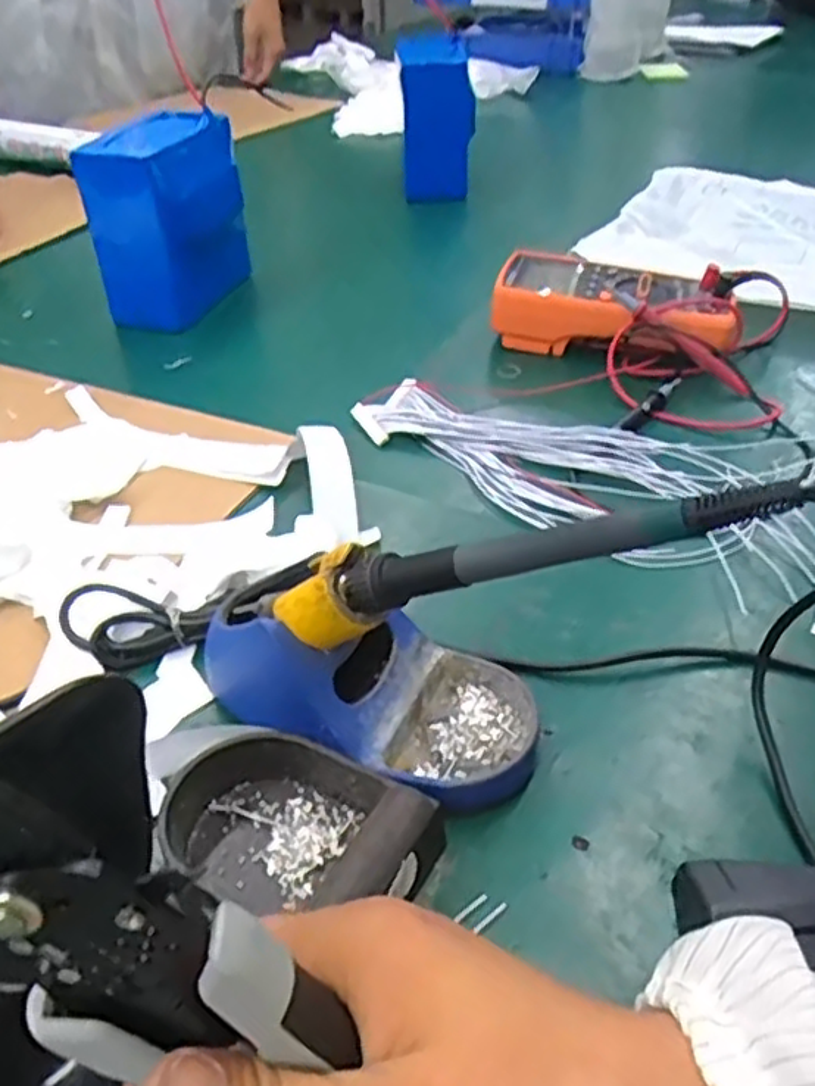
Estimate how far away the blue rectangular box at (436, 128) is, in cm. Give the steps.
Opposite edges: (432, 34), (443, 201)
Real span ≈ 18.7 cm
Span in pixels = √((443 - 432)² + (201 - 34)²) = 167 px
Focal length ≈ 850 px
Depth = focal length · real span / span in pixels = 850 · 18.7 / 167 = 95.2 cm
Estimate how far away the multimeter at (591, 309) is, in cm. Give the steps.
Opposite edges: (490, 298), (742, 326)
Real span ≈ 20.1 cm
Span in pixels = √((742 - 490)² + (326 - 298)²) = 254 px
Depth = focal length · real span / span in pixels = 850 · 20.1 / 254 = 67.3 cm
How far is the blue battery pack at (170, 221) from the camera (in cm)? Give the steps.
Opposite edges: (138, 119), (195, 325)
Real span ≈ 18.4 cm
Span in pixels = √((195 - 138)² + (325 - 119)²) = 214 px
Depth = focal length · real span / span in pixels = 850 · 18.4 / 214 = 73.1 cm
